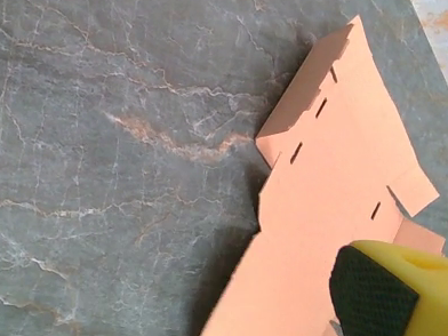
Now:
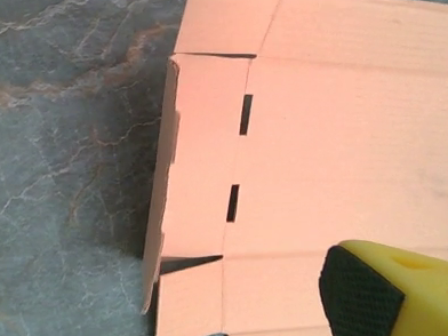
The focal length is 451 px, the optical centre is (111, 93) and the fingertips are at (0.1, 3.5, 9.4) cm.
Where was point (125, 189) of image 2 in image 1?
[175, 239]
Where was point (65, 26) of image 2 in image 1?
[196, 105]
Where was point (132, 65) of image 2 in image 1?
[219, 154]
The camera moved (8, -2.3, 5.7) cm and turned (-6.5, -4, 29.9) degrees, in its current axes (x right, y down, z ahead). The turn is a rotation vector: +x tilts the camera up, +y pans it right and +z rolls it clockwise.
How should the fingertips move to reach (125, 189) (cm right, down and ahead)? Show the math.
In image 1: (175, 239)
Lens distortion: small
Without the rotation = (175, 239) rotated by (6.5, 4, -29.9) degrees = (255, 130)
Parallax in x = 255 − 125 = 130 px
Pixels from centre = 255 − 111 = 144 px
Depth = (focal length × move right − pixels from centre × move ahead) / parallax = (451 × 8 − 144 × 5.7) / 130 = (3608 − 820.8) / 130 = 2787.2 / 130 = 21.4 cm
Right of the camera = (x − centre x) × depth / focal length = (125 − 111) × 21.4 / 451 = 0.7 cm
Down from the camera = (y − centre y) × depth / focal length = (189 − 93) × 21.4 / 451 = 4.6 cm
Offset = (right, down, depth) − fingertips = (0.7, 4.6, 21.4) − (0.1, 3.5, 9.4) = (0.6, 1.1, 12.0) cm
Between the fingers? no
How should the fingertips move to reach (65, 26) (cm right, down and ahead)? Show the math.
In image 1: (196, 105)
Lens distortion: small
Without the rotation = (196, 105) rotated by (6.5, 4, -29.9) degrees = (210, 2)
Parallax in x = 210 − 65 = 145 px
Pixels from centre = 210 − 111 = 99 px
Depth = (focal length × move right − pixels from centre × move ahead) / parallax = (451 × 8 − 99 × 5.7) / 145 = (3608 − 564.3) / 145 = 3043.7 / 145 = 21.0 cm
Right of the camera = (x − centre x) × depth / focal length = (65 − 111) × 21.0 / 451 = -2.1 cm
Down from the camera = (y − centre y) × depth / focal length = (26 − 93) × 21.0 / 451 = -3.1 cm
Offset = (right, down, depth) − fingertips = (-2.1, -3.1, 21.0) − (0.1, 3.5, 9.4) = (-2.2, -6.6, 11.6) cm
Between the fingers? no
